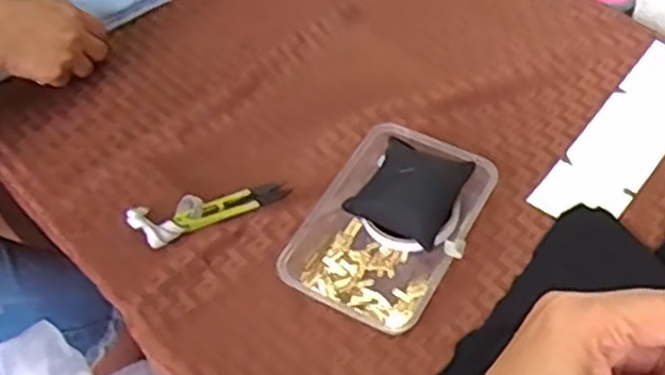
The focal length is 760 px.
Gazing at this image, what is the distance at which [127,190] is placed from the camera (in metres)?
0.681

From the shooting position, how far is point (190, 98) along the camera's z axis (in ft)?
2.439

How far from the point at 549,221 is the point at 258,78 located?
315 mm

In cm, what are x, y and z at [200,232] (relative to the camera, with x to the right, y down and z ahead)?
(-10.6, 3.8, 64.6)

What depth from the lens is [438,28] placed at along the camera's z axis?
0.785 meters

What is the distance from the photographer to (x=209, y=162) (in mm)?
707

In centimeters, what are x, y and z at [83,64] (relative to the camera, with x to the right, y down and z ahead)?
(-22.7, -11.4, 74.7)

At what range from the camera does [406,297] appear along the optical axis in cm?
59.7

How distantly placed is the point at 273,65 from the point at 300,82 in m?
0.034

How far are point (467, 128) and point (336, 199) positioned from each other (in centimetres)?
14.8

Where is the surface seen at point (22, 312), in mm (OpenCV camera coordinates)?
(-323, 134, 851)

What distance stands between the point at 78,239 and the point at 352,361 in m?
0.258

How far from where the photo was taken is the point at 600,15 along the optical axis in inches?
29.72

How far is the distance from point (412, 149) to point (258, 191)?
0.137 metres

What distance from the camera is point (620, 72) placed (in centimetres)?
70.4

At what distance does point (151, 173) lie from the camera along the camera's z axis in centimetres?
69.0

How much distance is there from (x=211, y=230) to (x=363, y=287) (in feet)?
0.449

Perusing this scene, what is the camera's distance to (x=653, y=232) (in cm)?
60.2
